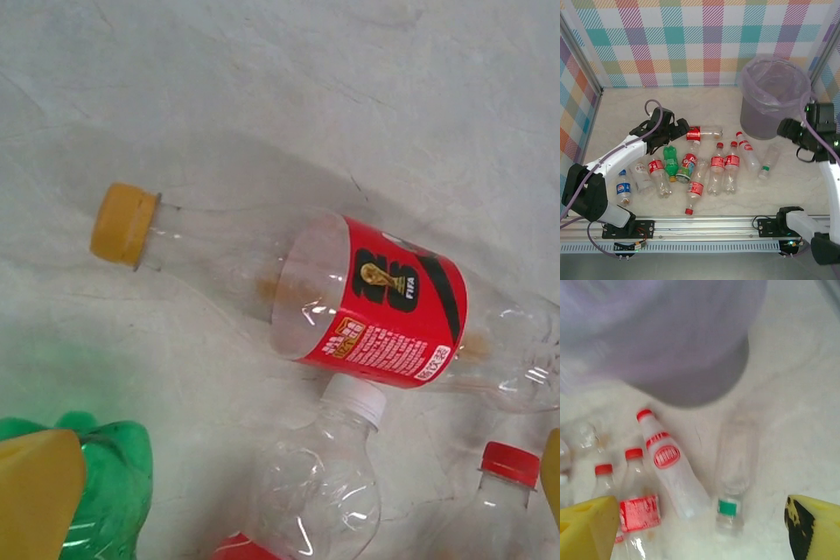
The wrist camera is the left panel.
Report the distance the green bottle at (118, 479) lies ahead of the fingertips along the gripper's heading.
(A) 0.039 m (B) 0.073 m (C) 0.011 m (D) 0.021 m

(A)

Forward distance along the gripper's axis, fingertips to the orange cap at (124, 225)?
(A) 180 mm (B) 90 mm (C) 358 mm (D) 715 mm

(B)

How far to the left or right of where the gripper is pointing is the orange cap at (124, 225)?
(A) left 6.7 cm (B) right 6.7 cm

(A)

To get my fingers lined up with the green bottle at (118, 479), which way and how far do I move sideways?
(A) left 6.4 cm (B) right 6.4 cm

(A)

